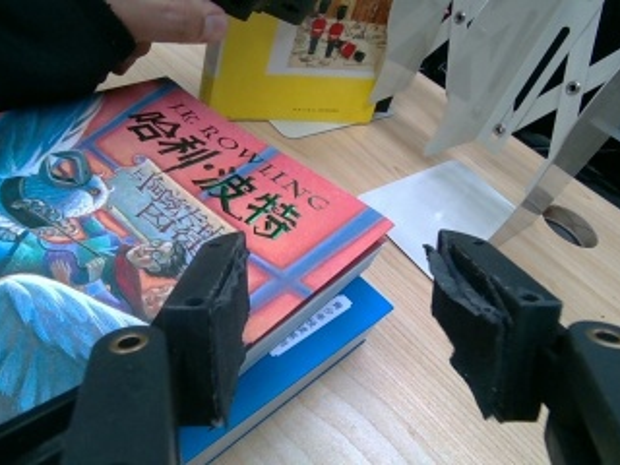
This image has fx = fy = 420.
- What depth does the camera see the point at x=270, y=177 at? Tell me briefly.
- The point at x=270, y=177 has a depth from the camera of 7.9 inches.
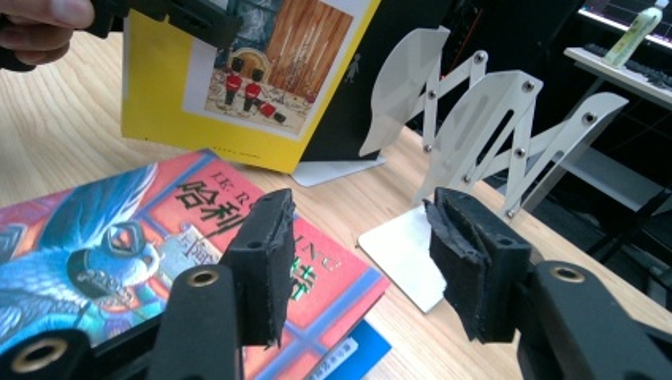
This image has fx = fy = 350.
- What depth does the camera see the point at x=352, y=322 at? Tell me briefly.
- The point at x=352, y=322 has a depth from the camera of 6.6 inches.
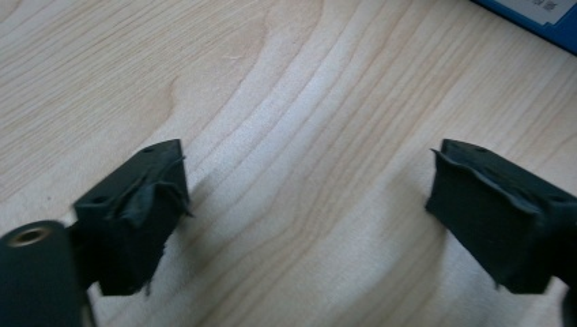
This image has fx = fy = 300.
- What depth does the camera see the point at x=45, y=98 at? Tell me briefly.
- The point at x=45, y=98 has a depth from the camera of 4.5 inches.
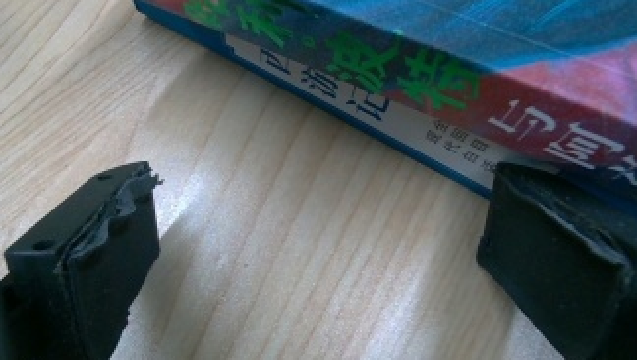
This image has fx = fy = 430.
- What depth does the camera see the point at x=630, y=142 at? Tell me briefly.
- The point at x=630, y=142 has a depth from the camera of 2.7 inches.
